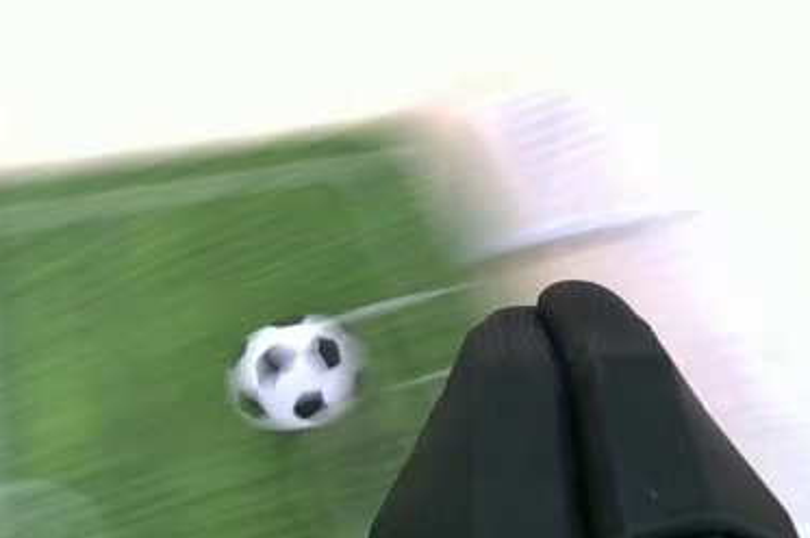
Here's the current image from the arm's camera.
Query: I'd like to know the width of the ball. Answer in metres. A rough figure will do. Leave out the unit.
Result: 0.03
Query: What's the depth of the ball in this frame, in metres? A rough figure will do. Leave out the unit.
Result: 0.18
